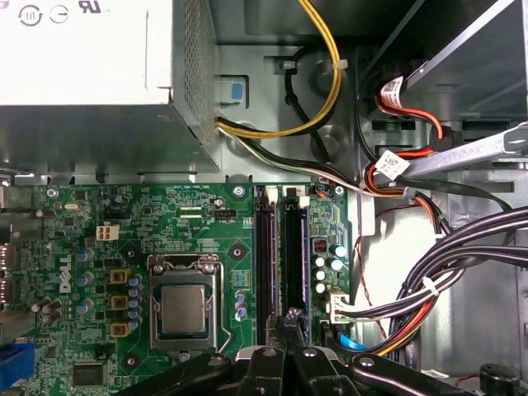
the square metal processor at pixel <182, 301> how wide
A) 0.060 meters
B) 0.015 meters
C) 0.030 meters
C) 0.030 meters

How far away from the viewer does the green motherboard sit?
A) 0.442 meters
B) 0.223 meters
B) 0.223 meters

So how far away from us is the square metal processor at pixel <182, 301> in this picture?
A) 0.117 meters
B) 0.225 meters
B) 0.225 meters

